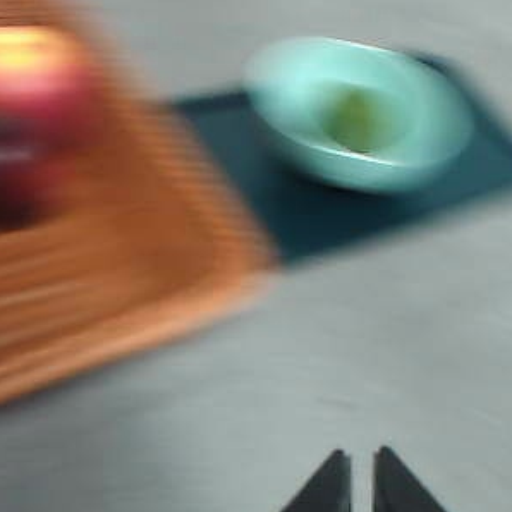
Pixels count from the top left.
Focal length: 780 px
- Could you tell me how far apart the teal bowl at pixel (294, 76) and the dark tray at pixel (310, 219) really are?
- 0.101 m
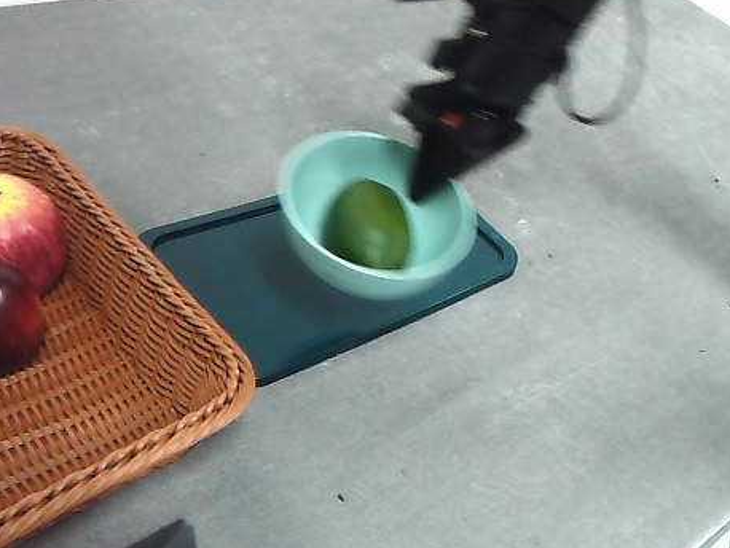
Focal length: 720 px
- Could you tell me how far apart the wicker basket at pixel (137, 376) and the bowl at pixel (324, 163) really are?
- 0.195 m
